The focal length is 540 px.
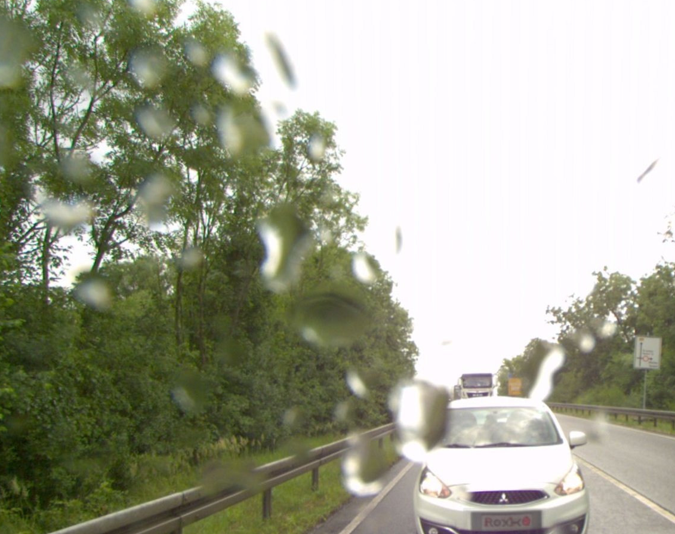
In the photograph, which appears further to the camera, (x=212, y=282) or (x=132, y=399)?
(x=212, y=282)

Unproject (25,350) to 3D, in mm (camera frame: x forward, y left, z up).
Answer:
(8916, 4220, -1291)

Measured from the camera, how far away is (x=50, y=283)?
32.0ft

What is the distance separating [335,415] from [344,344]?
6899 mm

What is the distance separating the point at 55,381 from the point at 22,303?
1.66m

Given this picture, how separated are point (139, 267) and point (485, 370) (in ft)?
103

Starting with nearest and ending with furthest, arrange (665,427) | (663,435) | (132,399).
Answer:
(132,399) < (663,435) < (665,427)

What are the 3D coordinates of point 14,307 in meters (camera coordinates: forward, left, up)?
(9.13, 4.38, -0.71)

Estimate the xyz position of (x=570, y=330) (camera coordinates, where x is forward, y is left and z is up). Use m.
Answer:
(46.35, -21.10, -5.12)

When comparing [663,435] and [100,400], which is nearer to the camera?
[100,400]

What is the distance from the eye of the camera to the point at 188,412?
12.1m

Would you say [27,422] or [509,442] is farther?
[27,422]

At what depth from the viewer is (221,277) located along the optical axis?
56.1 feet

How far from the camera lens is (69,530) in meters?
7.26

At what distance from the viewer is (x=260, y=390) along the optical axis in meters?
14.8

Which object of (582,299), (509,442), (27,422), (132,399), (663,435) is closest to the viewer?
(509,442)

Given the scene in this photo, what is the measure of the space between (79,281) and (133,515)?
3582 millimetres

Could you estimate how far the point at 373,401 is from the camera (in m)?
27.8

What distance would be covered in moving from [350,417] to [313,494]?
43.6ft

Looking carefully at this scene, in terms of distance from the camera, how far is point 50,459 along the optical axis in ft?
25.7

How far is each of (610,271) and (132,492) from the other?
45.1m

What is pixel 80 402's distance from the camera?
33.4ft

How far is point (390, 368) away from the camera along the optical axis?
113 feet
